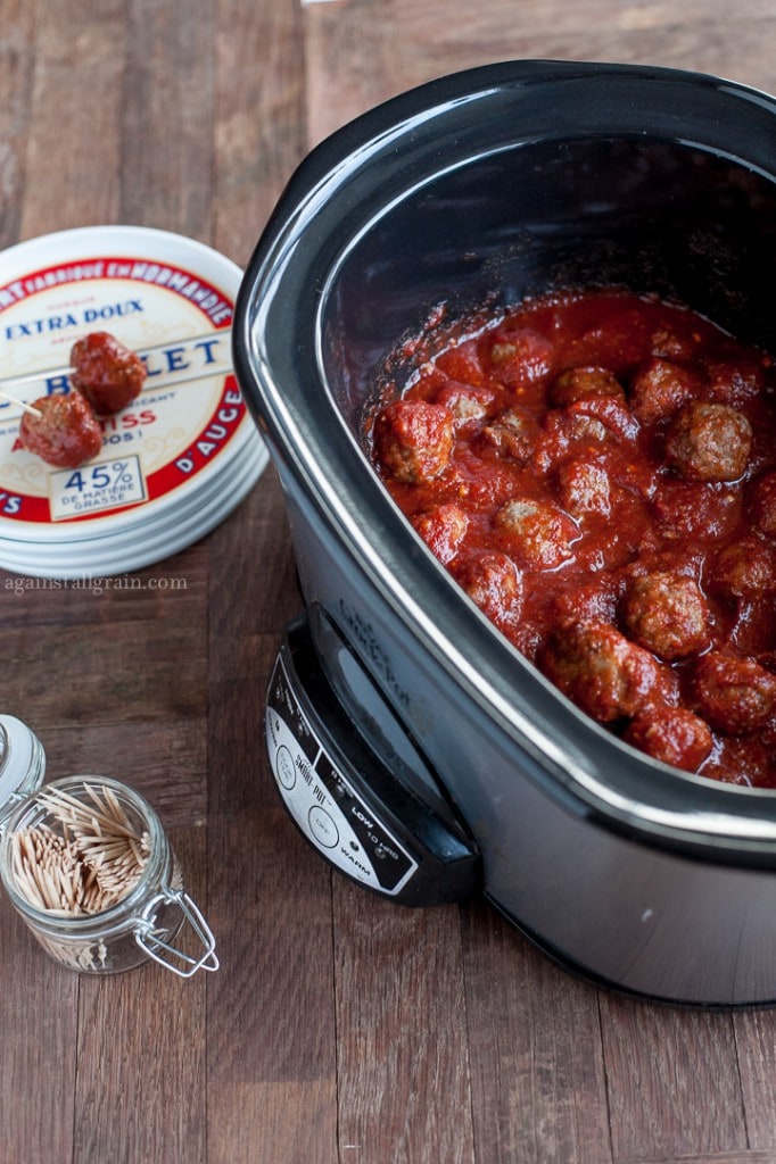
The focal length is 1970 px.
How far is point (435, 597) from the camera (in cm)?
56.1
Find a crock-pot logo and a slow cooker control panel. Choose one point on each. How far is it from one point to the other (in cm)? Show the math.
Crock-pot logo: pixel (373, 651), depth: about 60.3 cm
Slow cooker control panel: pixel (354, 791), depth: about 64.3 cm
Difference in the image plane: about 4.7 cm
Depth difference = 64.3 - 60.3 = 4.0 cm
Total distance = sqrt(difference in the image plane^2 + depth difference^2) = sqrt(4.7^2 + 4.0^2) = 6.2 cm
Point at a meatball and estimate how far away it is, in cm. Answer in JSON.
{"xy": [603, 671], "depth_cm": 61.4}
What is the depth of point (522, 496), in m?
0.682
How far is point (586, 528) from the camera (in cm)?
67.4
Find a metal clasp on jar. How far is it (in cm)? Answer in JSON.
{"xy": [166, 948], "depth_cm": 66.8}
